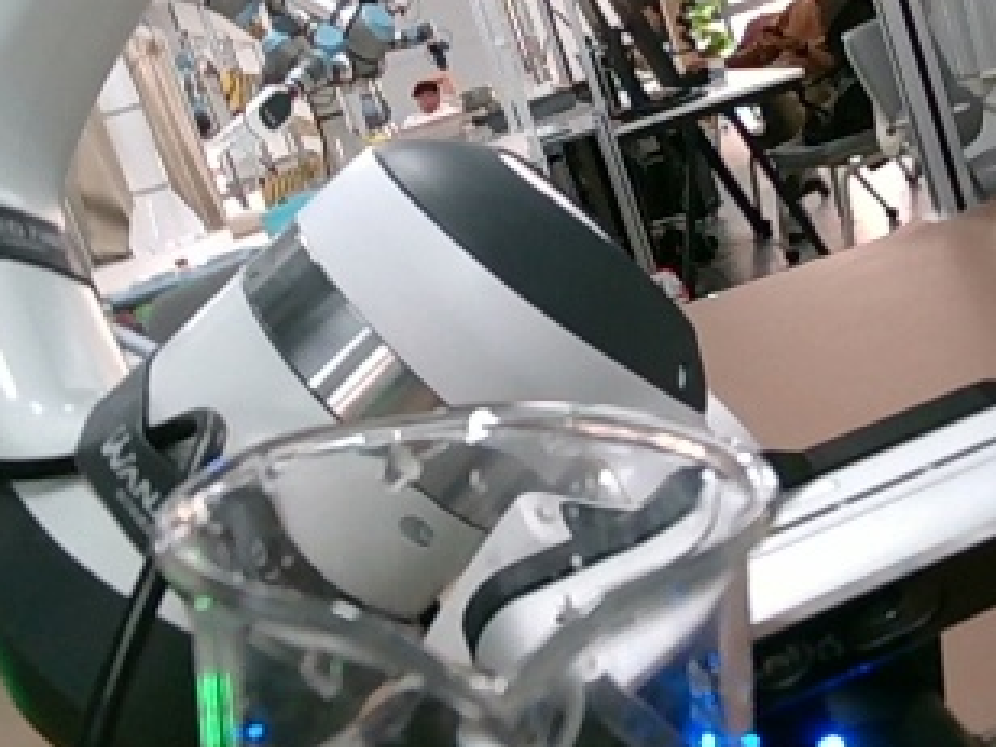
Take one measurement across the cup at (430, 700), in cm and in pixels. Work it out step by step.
True size ≈ 4.7 cm
Edge pixels: (198, 700), (748, 700)
Size in pixels = 748 - 198 = 550 px
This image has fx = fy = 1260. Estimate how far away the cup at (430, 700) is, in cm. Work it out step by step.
Distance from the camera = focal length × true size / size in pixels = 1260 × 4.7 / 550 = 10.8 cm
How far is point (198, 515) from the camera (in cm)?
11.2
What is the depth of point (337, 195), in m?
0.284
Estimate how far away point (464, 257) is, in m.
0.265
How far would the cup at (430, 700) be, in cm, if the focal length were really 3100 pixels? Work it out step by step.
Distance from the camera = focal length × true size / size in pixels = 3100 × 4.7 / 550 = 26.5 cm
